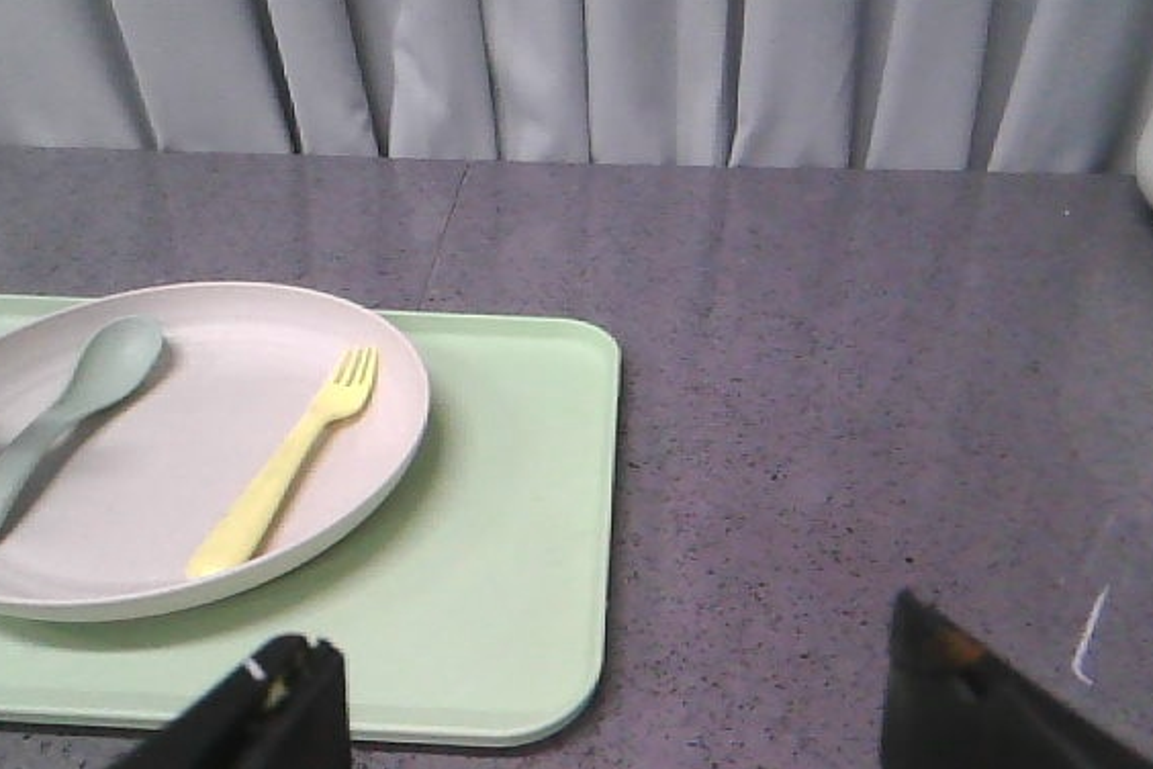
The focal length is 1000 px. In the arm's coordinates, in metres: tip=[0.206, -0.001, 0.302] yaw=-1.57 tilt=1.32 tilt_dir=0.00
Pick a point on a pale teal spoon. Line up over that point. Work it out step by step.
Pale teal spoon: at (52, 422)
Going straight down, the gripper lands: below the image
Error right in the image: about -0.249 m
Error up in the image: about 0.297 m
Image right, in the arm's axes = (cos(yaw), sin(yaw)) = (cos(-1.57), sin(-1.57)) = (0.001, -1.000)
Image up, in the arm's axes = (-sin(yaw), cos(yaw)) = (1.000, 0.001)
Move = error right * image right + error up * image up = -0.249 * (0.001, -1.000) + 0.297 * (1.000, 0.001) = (0.297, 0.249) m
Goal = tip + move = (0.206, -0.001) + (0.297, 0.249) = (0.503, 0.248) m
Distance to move = sqrt(0.297^2 + 0.249^2) = 0.388 m
Lined up before moving (within 0.02 m)? 0.388 >= 0.02, so no
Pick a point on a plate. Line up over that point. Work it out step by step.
Plate: at (166, 457)
Going straight down, the gripper lands: below the image
Error right in the image: about -0.198 m
Error up in the image: about 0.286 m
Image right, in the arm's axes = (cos(yaw), sin(yaw)) = (cos(-1.57), sin(-1.57)) = (0.001, -1.000)
Image up, in the arm's axes = (-sin(yaw), cos(yaw)) = (1.000, 0.001)
Move = error right * image right + error up * image up = -0.198 * (0.001, -1.000) + 0.286 * (1.000, 0.001) = (0.286, 0.198) m
Goal = tip + move = (0.206, -0.001) + (0.286, 0.198) = (0.492, 0.197) m
Distance to move = sqrt(0.286^2 + 0.198^2) = 0.348 m
Lined up before moving (within 0.02 m)? 0.348 >= 0.02, so no
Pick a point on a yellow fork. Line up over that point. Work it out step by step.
Yellow fork: at (289, 469)
Going straight down, the gripper lands: below the image
Error right in the image: about -0.137 m
Error up in the image: about 0.266 m
Image right, in the arm's axes = (cos(yaw), sin(yaw)) = (cos(-1.57), sin(-1.57)) = (0.001, -1.000)
Image up, in the arm's axes = (-sin(yaw), cos(yaw)) = (1.000, 0.001)
Move = error right * image right + error up * image up = -0.137 * (0.001, -1.000) + 0.266 * (1.000, 0.001) = (0.266, 0.137) m
Goal = tip + move = (0.206, -0.001) + (0.266, 0.137) = (0.472, 0.136) m
Distance to move = sqrt(0.266^2 + 0.137^2) = 0.299 m
Lined up before moving (within 0.02 m)? 0.299 >= 0.02, so no
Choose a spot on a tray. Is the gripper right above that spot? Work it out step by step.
Tray: at (493, 571)
Going straight down, the gripper lands: below the image
Error right in the image: about -0.047 m
Error up in the image: about 0.216 m
Image right, in the arm's axes = (cos(yaw), sin(yaw)) = (cos(-1.57), sin(-1.57)) = (0.001, -1.000)
Image up, in the arm's axes = (-sin(yaw), cos(yaw)) = (1.000, 0.001)
Move = error right * image right + error up * image up = -0.047 * (0.001, -1.000) + 0.216 * (1.000, 0.001) = (0.216, 0.047) m
Goal = tip + move = (0.206, -0.001) + (0.216, 0.047) = (0.422, 0.046) m
Distance to move = sqrt(0.216^2 + 0.047^2) = 0.221 m
Lined up (within 0.02 m)? 0.221 >= 0.02, so no
